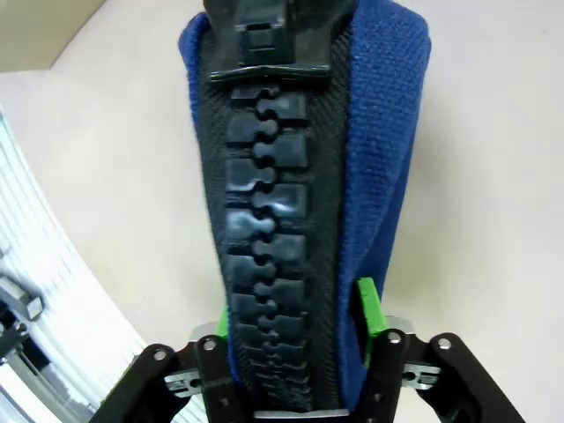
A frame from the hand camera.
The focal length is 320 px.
Relative to the camera, point (x=51, y=352) is deeper than point (x=429, y=347) by 15 inches.
In this image, the depth of point (x=157, y=334) is roughly 8 inches.
Of the two, point (x=432, y=287) and point (x=471, y=355), the farther is point (x=432, y=287).
Measured point to point, point (x=51, y=352) and point (x=521, y=179) are 28 inches apart.
The distance from the camera to point (x=138, y=227) is 6 inches.
The direct distance between point (x=157, y=334) and point (x=138, y=227) works out to 3 inches.
Measured from the camera, point (x=521, y=179) is 5 inches away.
